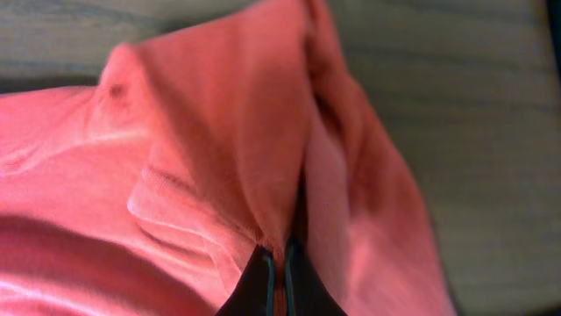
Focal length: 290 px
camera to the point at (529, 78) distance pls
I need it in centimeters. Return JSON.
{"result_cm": 12.7}
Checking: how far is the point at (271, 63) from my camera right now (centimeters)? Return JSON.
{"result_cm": 11.7}
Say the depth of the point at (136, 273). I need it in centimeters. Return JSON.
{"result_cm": 12.9}
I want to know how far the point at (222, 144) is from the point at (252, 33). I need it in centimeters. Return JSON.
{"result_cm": 4.7}
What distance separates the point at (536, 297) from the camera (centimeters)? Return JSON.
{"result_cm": 13.8}
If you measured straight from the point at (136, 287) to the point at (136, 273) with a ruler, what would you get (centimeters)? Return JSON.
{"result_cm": 0.6}
